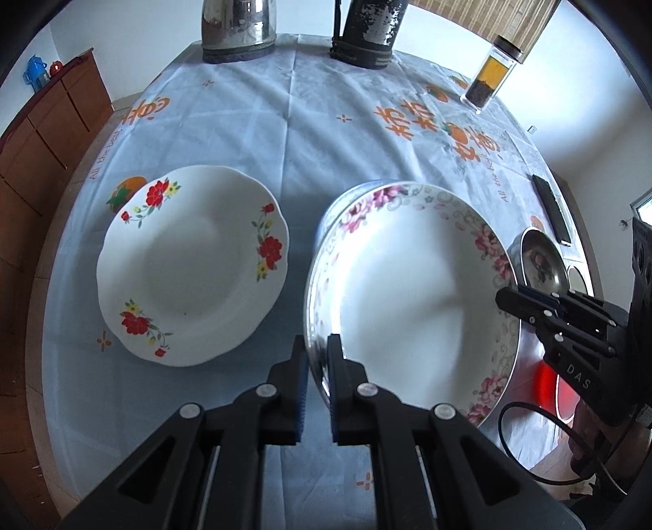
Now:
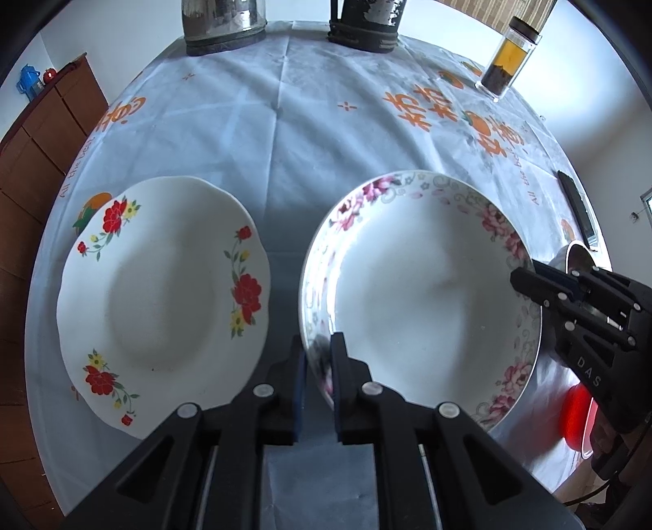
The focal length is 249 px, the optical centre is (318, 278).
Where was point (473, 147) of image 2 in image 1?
[449, 153]
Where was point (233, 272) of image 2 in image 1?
[259, 236]
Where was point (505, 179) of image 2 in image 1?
[477, 179]
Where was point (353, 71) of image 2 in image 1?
[350, 87]
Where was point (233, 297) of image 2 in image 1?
[258, 254]
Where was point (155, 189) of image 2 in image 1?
[193, 174]
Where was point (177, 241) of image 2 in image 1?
[210, 215]
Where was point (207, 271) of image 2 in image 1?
[236, 237]
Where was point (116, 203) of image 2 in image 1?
[159, 182]
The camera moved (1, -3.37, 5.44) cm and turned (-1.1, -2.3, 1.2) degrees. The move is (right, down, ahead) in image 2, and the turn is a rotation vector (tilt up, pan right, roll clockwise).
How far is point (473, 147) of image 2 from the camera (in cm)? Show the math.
Same point in image 1: (449, 153)
Lens distortion: too large to triangulate
Estimated depth ≈ 23.6 cm
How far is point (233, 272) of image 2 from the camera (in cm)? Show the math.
Same point in image 1: (259, 236)
Lens distortion: small
Corrected for the turn = (259, 236) rotated by (1.1, 2.3, -1.2) degrees = (268, 233)
Parallax in y = 233 - 272 = -39 px
Pixels from centre = 233 - 278 = -45 px
Depth = (focal length · move down - pixels from centre · move ahead) / parallax = (249 · (-3.37) - (-45) · 5.44) / (-39) = (-839.13 - (-244.8)) / (-39) = -594.33 / (-39) = 15.2 cm
